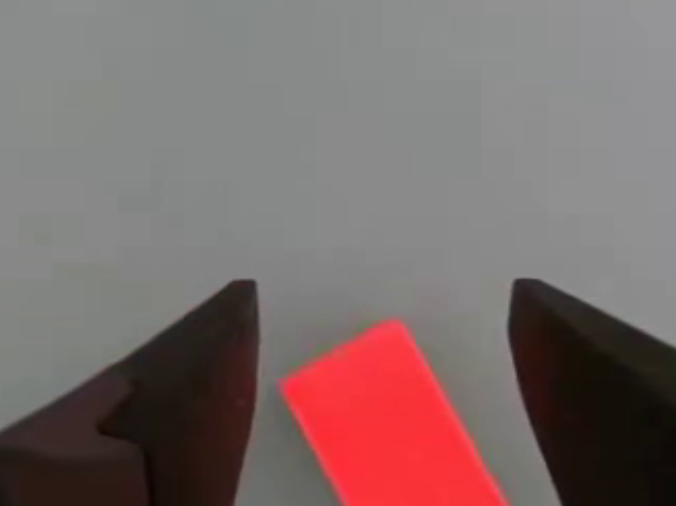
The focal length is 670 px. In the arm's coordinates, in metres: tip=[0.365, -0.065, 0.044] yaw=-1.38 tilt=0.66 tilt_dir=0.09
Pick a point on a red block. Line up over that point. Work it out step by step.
Red block: at (402, 457)
Spot straight below the gripper: (348, 332)
Gap right in the image ≈ 0.007 m
Gap up in the image ≈ -0.026 m
Image right, in the arm's axes = (cos(yaw), sin(yaw)) = (cos(-1.38), sin(-1.38)) = (0.190, -0.982)
Image up, in the arm's axes = (-sin(yaw), cos(yaw)) = (0.982, 0.190)
Move = gap right · image right + gap up · image up = 0.007 · (0.190, -0.982) + (-0.026) · (0.982, 0.190) = (-0.024, -0.012) m
New position = tip + move = (0.365, -0.065) + (-0.024, -0.012) = (0.341, -0.077) m
Length of the move = √((-0.024)² + (-0.012)²) = 0.027 m
Lined up before the move (within 0.02 m)? 0.027 ≥ 0.02, so no
